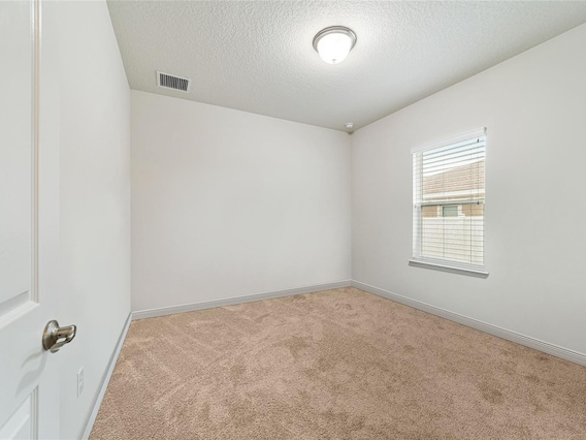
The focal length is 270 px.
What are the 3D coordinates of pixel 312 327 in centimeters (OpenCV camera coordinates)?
(22, 118, 292)

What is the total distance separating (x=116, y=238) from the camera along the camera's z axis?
233 cm

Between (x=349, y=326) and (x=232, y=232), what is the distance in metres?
1.96

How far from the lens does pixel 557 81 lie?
2.21m

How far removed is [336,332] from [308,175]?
246cm

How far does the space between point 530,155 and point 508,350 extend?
1.78 meters

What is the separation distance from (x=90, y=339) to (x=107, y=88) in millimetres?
1740

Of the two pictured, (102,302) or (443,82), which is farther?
(443,82)

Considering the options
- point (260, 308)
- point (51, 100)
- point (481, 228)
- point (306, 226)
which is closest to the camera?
point (51, 100)

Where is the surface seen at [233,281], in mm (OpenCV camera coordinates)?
(-819, 857, 3773)

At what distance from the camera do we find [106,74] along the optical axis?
201cm

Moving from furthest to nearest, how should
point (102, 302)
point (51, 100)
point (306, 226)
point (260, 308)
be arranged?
1. point (306, 226)
2. point (260, 308)
3. point (102, 302)
4. point (51, 100)

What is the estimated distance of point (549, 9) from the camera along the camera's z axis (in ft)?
6.35

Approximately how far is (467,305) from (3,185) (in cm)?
357

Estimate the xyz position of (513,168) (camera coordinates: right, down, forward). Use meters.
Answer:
(2.13, -0.49, 2.50)

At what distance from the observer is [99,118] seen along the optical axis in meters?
1.80

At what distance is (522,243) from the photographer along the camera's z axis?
8.03ft

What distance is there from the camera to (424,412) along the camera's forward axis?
1621mm

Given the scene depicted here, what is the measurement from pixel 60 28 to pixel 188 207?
2.46 m

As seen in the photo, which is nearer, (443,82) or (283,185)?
(443,82)

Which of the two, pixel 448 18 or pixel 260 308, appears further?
pixel 260 308

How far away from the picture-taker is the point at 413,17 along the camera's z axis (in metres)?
2.04

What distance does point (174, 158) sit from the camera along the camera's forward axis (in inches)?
135
